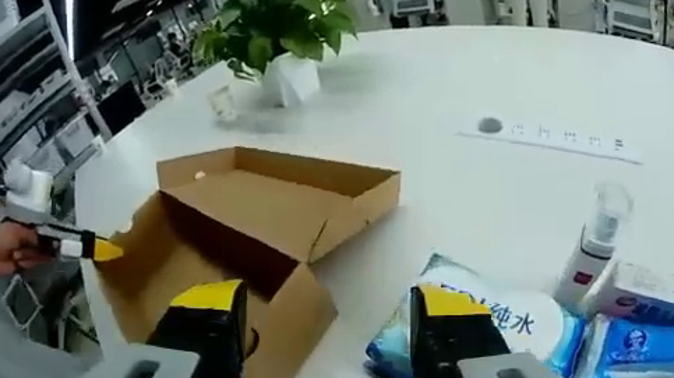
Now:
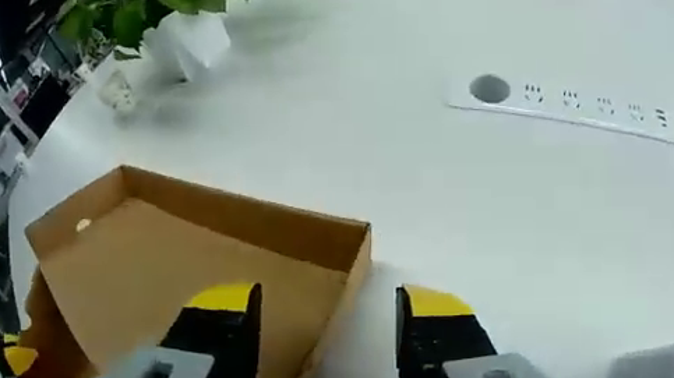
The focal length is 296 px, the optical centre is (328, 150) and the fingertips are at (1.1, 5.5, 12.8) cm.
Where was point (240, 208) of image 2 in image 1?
[315, 166]
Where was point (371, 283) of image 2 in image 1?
[397, 215]
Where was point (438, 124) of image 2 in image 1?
[450, 144]
